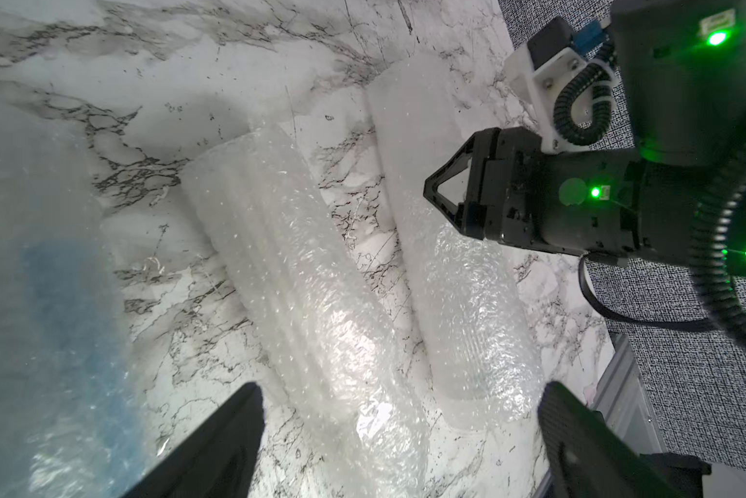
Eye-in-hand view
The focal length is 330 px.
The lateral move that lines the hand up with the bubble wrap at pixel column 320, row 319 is 4.4cm left.
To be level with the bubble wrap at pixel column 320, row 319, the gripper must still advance 8.0cm.
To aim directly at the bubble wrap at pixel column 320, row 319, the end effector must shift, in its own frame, down.
